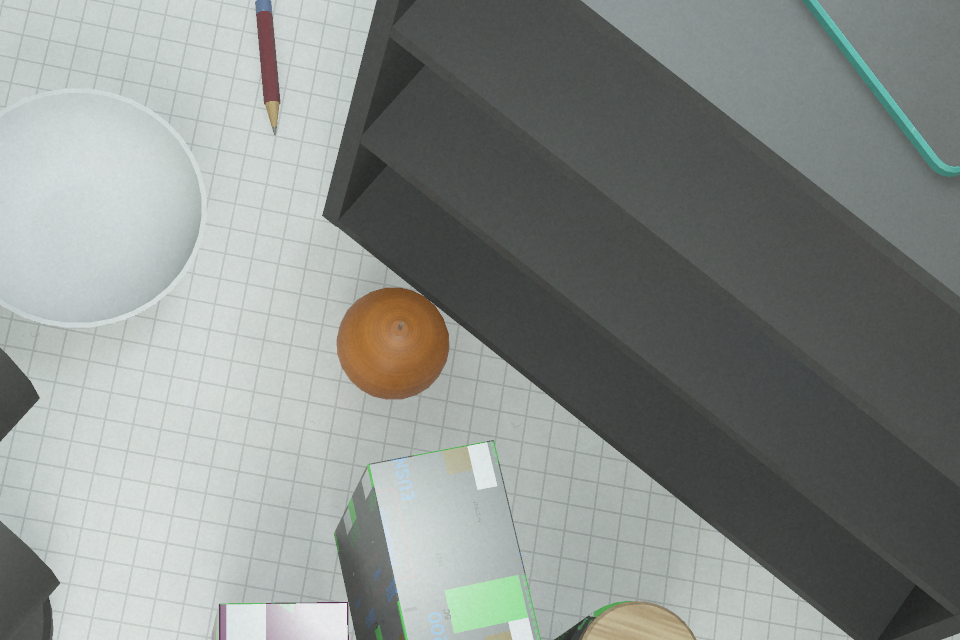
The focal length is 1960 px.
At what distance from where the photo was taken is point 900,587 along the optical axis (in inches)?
47.98

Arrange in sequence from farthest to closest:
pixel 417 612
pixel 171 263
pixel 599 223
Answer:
pixel 171 263 → pixel 599 223 → pixel 417 612

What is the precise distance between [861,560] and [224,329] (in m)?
0.421

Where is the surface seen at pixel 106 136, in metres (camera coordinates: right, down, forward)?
(-0.231, -0.113, 1.211)

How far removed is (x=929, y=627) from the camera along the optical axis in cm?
111.9

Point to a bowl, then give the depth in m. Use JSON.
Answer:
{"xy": [93, 208], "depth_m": 1.214}

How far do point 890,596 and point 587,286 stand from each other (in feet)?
0.980

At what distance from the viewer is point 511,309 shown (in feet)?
4.038

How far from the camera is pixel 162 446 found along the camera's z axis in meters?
1.181

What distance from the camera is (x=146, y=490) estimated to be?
1.172m

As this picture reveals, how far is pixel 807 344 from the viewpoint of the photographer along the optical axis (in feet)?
3.123

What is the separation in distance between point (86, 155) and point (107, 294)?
9.1cm

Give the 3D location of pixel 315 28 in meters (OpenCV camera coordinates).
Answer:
(-0.107, -0.190, 1.278)

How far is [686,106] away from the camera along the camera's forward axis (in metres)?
0.979

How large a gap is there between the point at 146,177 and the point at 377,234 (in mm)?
147

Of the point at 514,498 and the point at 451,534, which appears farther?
the point at 514,498

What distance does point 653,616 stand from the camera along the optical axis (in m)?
1.051
